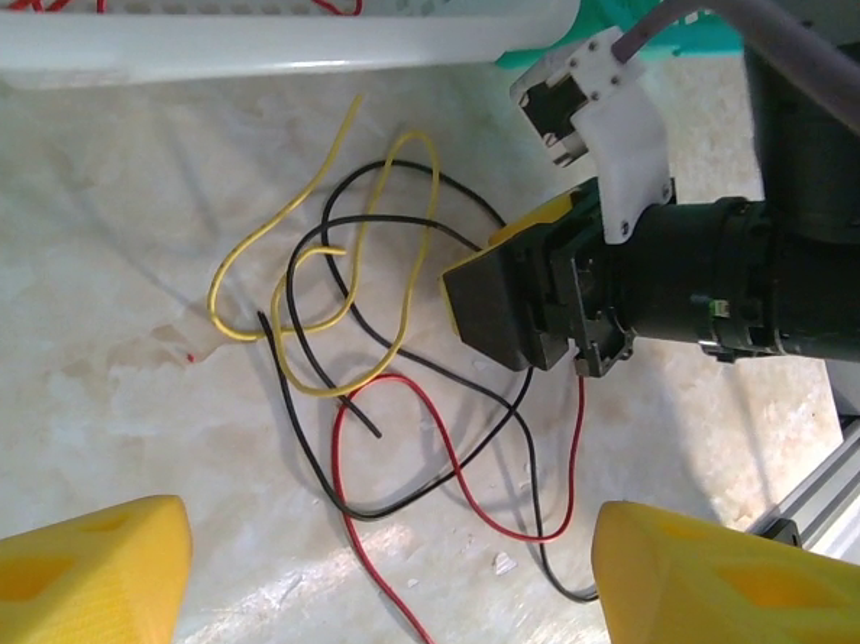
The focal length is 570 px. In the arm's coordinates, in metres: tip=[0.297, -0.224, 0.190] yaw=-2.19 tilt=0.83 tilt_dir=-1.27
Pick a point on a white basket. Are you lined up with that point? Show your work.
White basket: at (175, 22)
Where the gripper would land if lowered vertically: (161, 459)
Gap right in the picture ≈ -0.028 m, ignoring height (the point only appears right of the landing spot because of the viewpoint)
Gap up in the picture ≈ 0.124 m
Picture right, in the arm's axes = (cos(yaw), sin(yaw)) = (cos(-2.19), sin(-2.19)) = (-0.580, -0.814)
Picture up, in the arm's axes = (-sin(yaw), cos(yaw)) = (0.814, -0.580)
Move = gap right × picture right + gap up × picture up = -0.028 × (-0.580, -0.814) + 0.124 × (0.814, -0.580) = (0.117, -0.049) m
New position = tip + move = (0.297, -0.224) + (0.117, -0.049) = (0.414, -0.273) m
Distance to move = √(0.117² + (-0.049)²) = 0.127 m
Lined up (within 0.02 m)? 0.127 ≥ 0.02, so no
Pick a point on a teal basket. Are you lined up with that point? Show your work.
Teal basket: at (614, 7)
Where the gripper would land if lowered vertically: (161, 459)
Gap right in the picture ≈ 0.158 m
Gap up in the picture ≈ 0.206 m
Picture right, in the arm's axes = (cos(yaw), sin(yaw)) = (cos(-2.19), sin(-2.19)) = (-0.580, -0.814)
Picture up, in the arm's axes = (-sin(yaw), cos(yaw)) = (0.814, -0.580)
Move = gap right × picture right + gap up × picture up = 0.158 × (-0.580, -0.814) + 0.206 × (0.814, -0.580) = (0.076, -0.248) m
New position = tip + move = (0.297, -0.224) + (0.076, -0.248) = (0.373, -0.472) m
Distance to move = √(0.076² + (-0.248)²) = 0.259 m
Lined up (within 0.02 m)? 0.259 ≥ 0.02, so no
